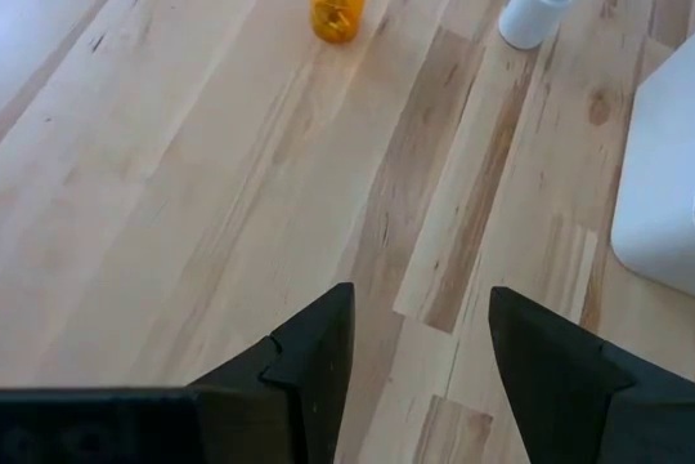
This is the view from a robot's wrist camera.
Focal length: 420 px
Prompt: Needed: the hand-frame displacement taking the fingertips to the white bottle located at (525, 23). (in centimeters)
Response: right by 9.6 centimetres, up by 10.1 centimetres, forward by 27.1 centimetres

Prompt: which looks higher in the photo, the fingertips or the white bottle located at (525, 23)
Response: the white bottle located at (525, 23)

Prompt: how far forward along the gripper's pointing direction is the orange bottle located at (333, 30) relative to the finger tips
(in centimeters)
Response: 24.6 centimetres

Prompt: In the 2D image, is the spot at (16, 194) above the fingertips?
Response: yes

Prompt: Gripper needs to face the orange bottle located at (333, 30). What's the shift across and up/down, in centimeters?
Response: left by 5.3 centimetres, up by 9.4 centimetres

